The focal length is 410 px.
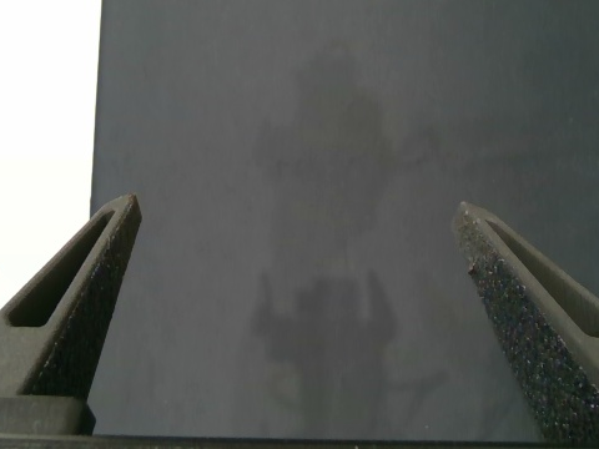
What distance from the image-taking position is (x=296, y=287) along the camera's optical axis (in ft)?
1.361

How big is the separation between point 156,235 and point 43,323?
1.210ft

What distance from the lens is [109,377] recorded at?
1.381ft

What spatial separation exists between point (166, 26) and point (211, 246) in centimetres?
26.0

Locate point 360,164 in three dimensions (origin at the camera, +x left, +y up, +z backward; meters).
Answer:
(-0.061, 0.062, -0.421)

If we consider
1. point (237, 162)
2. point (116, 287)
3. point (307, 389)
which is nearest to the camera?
point (116, 287)

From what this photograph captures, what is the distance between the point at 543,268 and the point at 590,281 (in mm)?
362

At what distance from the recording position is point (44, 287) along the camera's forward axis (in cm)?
8.0

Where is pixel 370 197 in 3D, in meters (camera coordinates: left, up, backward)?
(-0.070, 0.027, -0.417)

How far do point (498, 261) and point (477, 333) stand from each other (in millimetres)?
329

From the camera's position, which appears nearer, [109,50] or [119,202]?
[119,202]

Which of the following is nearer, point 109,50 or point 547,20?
point 547,20

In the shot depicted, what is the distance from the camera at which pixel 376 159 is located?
42.1 cm

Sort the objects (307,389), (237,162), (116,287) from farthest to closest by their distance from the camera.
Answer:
(237,162) → (307,389) → (116,287)

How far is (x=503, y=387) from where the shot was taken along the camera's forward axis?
391mm

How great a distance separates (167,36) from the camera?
1.483ft

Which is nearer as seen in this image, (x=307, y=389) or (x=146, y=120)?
(x=307, y=389)

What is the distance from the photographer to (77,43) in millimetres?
464

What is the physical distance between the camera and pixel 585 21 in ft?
1.375

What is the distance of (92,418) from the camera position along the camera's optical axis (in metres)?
0.061

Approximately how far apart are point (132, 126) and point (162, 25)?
0.124 meters

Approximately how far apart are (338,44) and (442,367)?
0.343 metres

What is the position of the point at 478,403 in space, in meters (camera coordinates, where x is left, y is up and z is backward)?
(-0.166, -0.167, -0.391)
